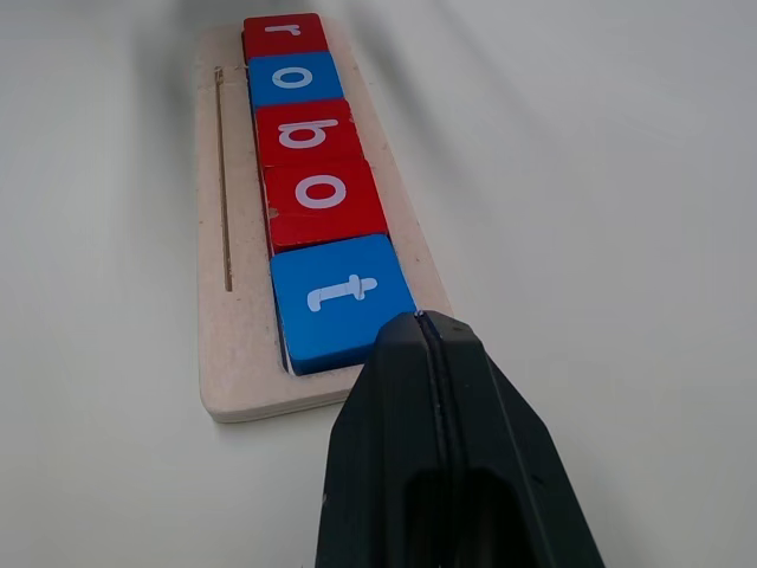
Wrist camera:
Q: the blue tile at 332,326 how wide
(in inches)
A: 1.2 in or so.
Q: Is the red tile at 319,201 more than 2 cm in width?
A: yes
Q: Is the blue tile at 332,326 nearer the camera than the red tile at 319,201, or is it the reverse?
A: I'd say the blue tile.
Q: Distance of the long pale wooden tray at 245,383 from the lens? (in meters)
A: The long pale wooden tray at 245,383 sits about 0.108 m away.
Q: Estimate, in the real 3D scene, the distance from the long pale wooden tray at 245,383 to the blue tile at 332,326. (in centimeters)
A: ~2.4 cm
